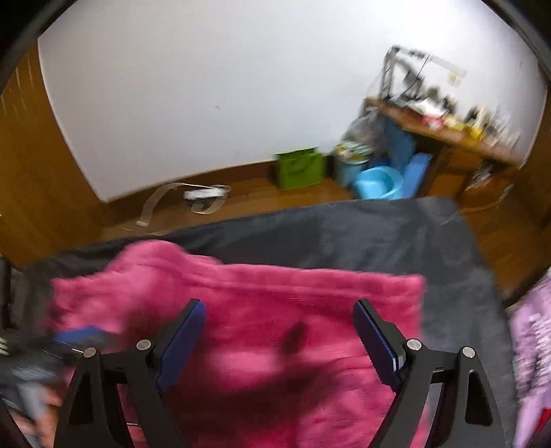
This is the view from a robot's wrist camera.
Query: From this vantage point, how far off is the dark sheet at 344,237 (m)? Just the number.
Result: 0.283
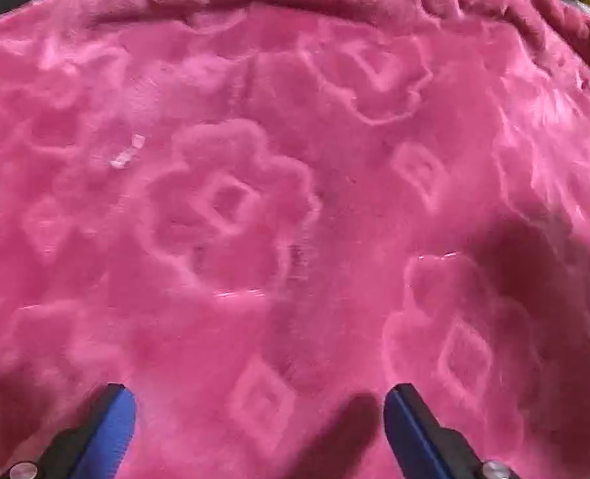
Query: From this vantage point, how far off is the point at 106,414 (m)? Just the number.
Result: 0.090
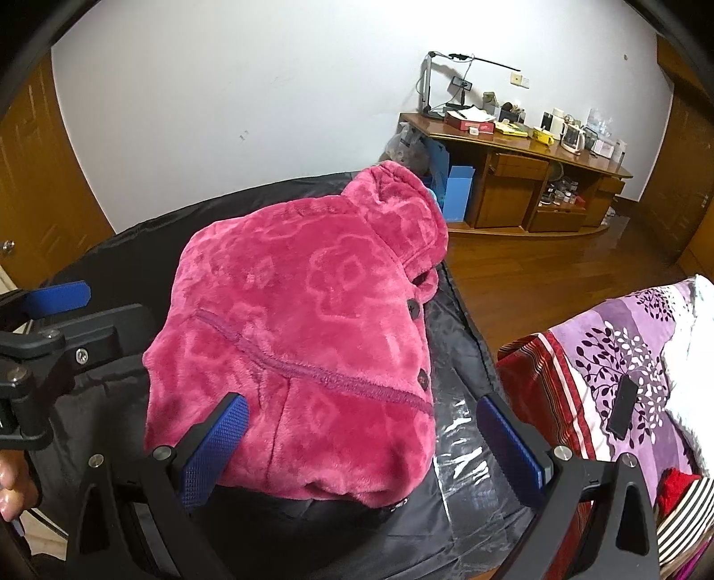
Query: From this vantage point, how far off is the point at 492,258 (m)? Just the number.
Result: 1.430
